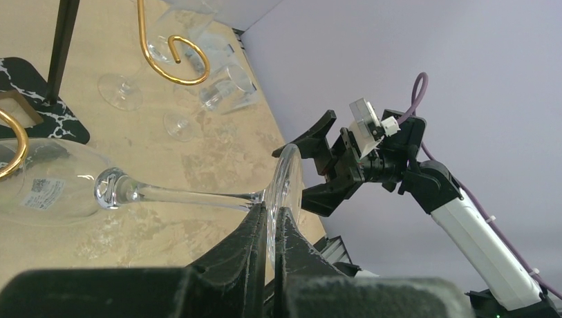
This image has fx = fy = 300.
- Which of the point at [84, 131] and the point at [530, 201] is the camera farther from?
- the point at [530, 201]
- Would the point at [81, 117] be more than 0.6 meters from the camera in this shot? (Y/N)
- N
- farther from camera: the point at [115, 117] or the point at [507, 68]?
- the point at [507, 68]
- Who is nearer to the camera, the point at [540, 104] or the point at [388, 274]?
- the point at [540, 104]
